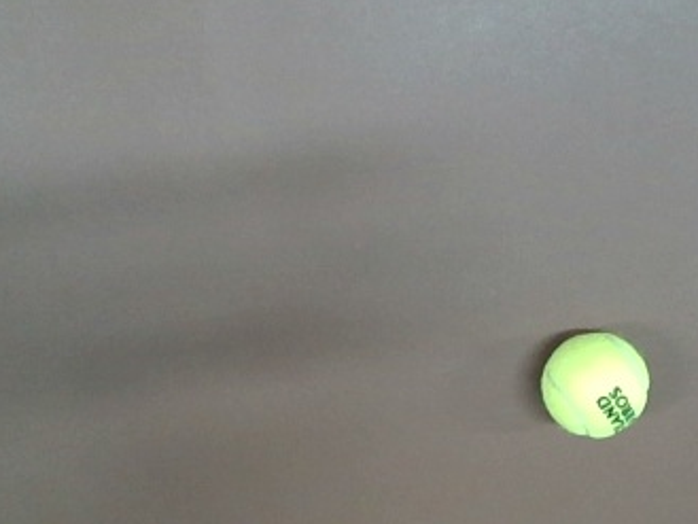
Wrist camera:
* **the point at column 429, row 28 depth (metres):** 0.509
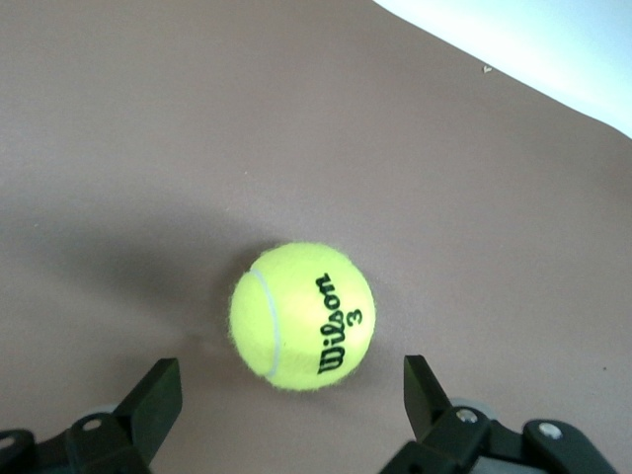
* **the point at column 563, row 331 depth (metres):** 0.239
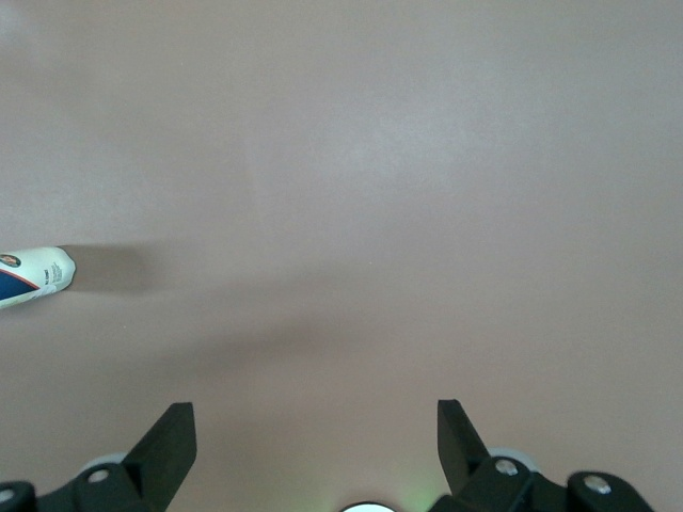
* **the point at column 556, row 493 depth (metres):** 0.101
